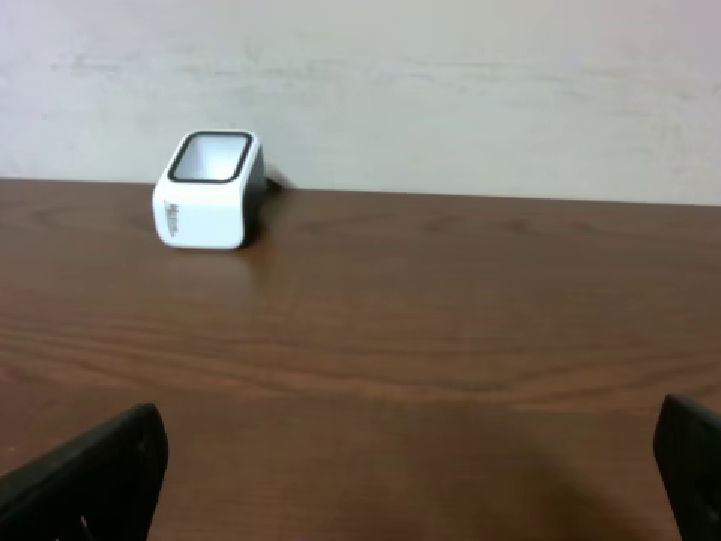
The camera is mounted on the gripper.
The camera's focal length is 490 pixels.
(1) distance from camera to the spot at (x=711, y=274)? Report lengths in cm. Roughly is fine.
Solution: roughly 43 centimetres
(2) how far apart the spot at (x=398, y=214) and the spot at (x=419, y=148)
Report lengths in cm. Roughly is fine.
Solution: roughly 9 centimetres
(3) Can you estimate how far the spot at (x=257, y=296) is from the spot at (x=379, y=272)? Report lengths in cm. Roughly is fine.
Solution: roughly 11 centimetres
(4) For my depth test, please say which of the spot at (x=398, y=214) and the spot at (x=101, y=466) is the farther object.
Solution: the spot at (x=398, y=214)
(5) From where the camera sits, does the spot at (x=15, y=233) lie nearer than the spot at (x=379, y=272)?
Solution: no
